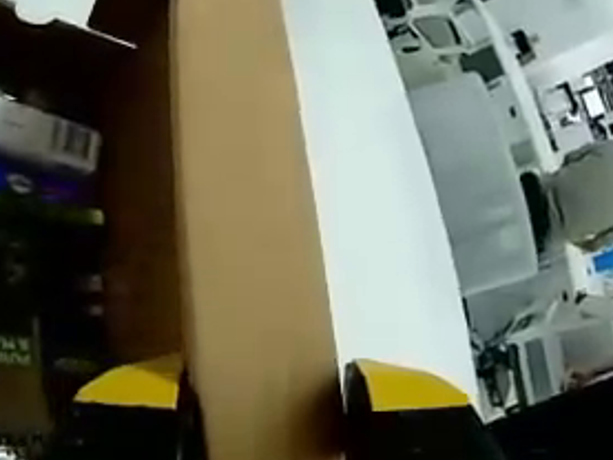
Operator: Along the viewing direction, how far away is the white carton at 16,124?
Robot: Around 22.7 centimetres.
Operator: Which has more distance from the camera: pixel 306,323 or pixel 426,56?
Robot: Pixel 426,56 sits farther back.
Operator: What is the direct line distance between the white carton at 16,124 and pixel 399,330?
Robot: 55.1 centimetres or so.
